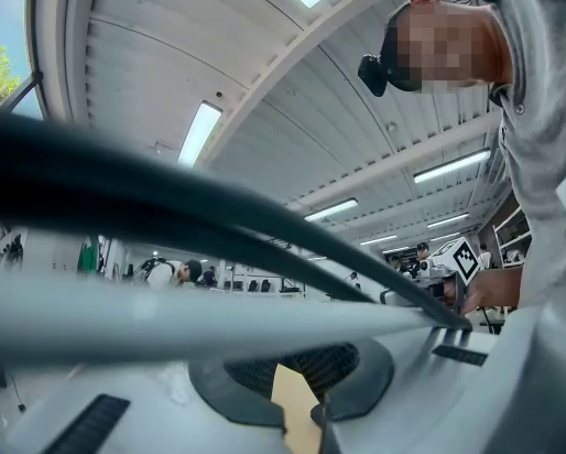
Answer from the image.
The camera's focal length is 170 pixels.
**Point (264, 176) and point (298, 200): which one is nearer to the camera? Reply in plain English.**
Going with point (264, 176).

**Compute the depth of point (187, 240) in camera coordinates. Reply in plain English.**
0.06m from the camera.

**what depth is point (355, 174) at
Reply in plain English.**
It's 2.50m away.

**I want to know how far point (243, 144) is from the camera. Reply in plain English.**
Looks like 1.97m.

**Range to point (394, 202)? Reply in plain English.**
It's roughly 3.39m from the lens.

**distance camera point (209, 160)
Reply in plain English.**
1.94m, roughly.

